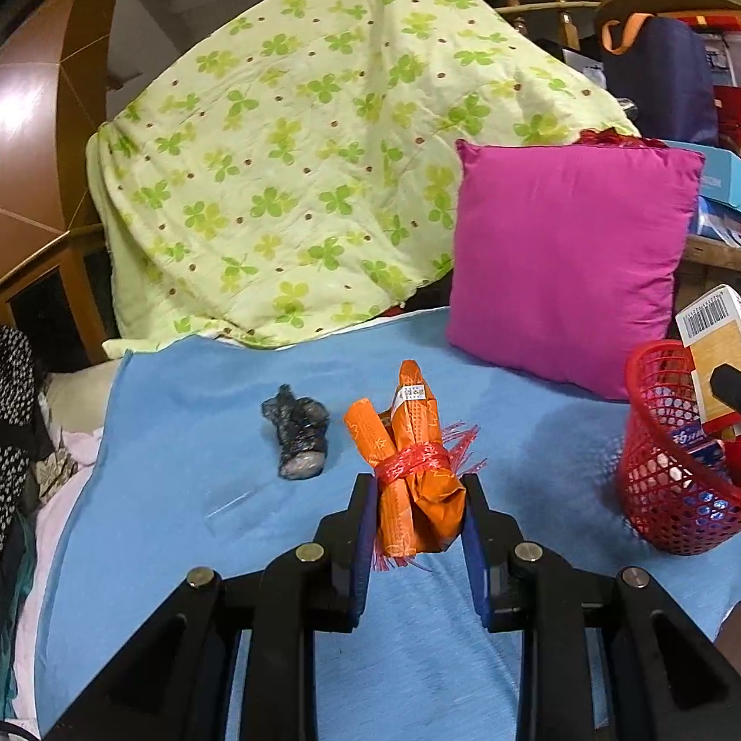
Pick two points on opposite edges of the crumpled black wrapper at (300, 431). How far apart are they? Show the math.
Real span ~ 11.4 cm
Edge pixels: (288, 385), (312, 477)
Span in the image = sqrt((312 - 288)**2 + (477 - 385)**2) = 95 px
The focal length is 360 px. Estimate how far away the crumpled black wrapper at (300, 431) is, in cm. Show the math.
Depth = focal length * real span / span in the image = 360 * 11.4 / 95 = 43.2 cm
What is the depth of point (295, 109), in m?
0.745
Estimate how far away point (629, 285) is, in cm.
36.5
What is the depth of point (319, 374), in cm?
61.0
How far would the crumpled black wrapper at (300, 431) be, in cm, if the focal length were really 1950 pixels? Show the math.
Depth = focal length * real span / span in the image = 1950 * 11.4 / 95 = 234.0 cm
